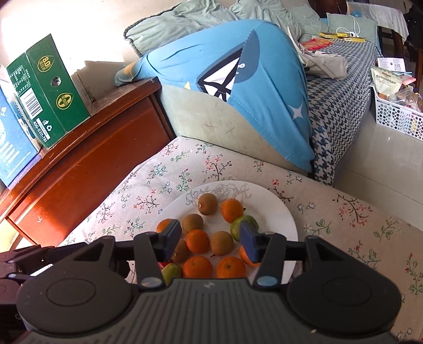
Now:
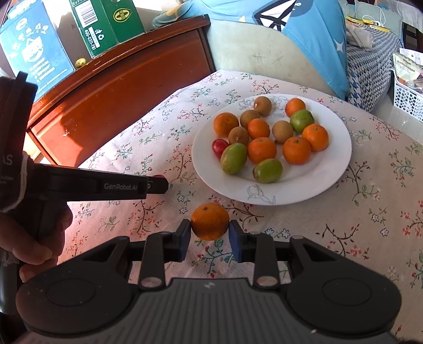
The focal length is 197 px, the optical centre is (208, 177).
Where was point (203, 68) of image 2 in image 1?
[160, 136]
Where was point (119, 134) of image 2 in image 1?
[85, 218]
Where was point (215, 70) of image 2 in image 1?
[175, 136]
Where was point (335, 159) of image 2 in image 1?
hidden
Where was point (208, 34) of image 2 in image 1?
[161, 98]
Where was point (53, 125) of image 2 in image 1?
[27, 213]
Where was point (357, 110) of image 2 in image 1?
[318, 191]
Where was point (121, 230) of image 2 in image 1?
hidden
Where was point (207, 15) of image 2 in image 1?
[156, 78]
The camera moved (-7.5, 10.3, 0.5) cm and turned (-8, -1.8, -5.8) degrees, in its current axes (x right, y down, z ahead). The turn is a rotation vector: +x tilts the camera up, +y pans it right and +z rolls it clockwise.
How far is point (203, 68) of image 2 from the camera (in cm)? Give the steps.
In image 1: (160, 136)
Lens distortion: too large to triangulate
Depth ≈ 43.9 cm
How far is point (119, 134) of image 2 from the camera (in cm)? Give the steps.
In image 1: (85, 218)
Lens distortion: too large to triangulate
Depth ≈ 38.1 cm
